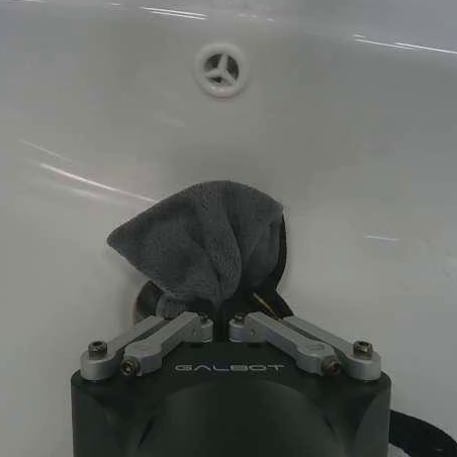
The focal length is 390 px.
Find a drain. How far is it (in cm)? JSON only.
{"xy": [219, 67], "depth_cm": 18.7}
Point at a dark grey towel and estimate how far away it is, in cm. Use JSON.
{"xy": [208, 239], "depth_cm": 18.2}
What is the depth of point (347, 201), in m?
0.209
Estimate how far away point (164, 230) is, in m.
0.186
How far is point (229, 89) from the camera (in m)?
0.193
